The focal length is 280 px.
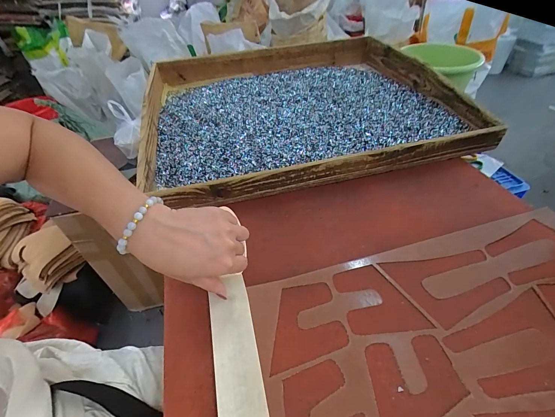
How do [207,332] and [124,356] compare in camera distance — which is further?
[124,356]

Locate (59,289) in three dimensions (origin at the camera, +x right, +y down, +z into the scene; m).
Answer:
(-0.741, 0.275, 0.945)

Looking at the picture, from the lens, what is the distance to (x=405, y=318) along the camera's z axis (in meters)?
0.341

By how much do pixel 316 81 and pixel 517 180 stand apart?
2.457 ft

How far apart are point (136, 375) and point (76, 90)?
211.6 cm

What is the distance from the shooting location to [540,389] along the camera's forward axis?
281mm

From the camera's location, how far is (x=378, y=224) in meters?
0.447

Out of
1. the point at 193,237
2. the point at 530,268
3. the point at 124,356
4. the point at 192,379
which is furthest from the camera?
the point at 124,356

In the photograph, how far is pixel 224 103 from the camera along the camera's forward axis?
2.483ft

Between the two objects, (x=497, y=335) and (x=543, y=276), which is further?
(x=543, y=276)

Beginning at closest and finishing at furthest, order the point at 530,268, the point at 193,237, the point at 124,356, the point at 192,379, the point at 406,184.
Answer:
the point at 193,237
the point at 192,379
the point at 530,268
the point at 124,356
the point at 406,184

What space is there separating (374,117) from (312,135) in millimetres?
171

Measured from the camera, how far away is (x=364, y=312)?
35.0 centimetres

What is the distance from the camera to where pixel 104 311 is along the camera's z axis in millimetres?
1022

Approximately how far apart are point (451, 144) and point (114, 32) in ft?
7.266

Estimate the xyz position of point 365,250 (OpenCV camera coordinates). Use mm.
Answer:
(133, 63, 419)

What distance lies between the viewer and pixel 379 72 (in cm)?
88.6

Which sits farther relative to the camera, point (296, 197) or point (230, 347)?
point (296, 197)

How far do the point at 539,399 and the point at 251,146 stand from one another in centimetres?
54.9

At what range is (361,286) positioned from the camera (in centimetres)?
37.5

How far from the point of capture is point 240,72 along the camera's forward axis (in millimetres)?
925

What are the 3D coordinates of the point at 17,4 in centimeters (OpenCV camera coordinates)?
(-170.1, -133.0, 181.5)

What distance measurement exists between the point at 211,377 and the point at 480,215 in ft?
1.562
